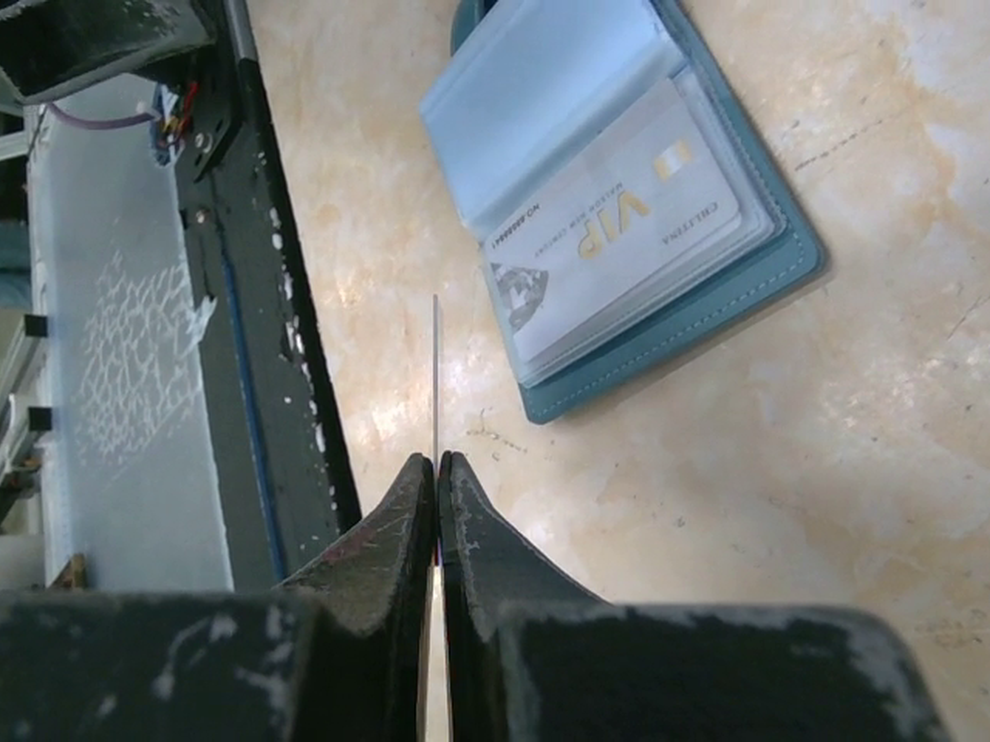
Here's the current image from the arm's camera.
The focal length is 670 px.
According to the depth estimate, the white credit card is 205 millimetres from the camera.
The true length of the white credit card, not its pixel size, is 86 millimetres.
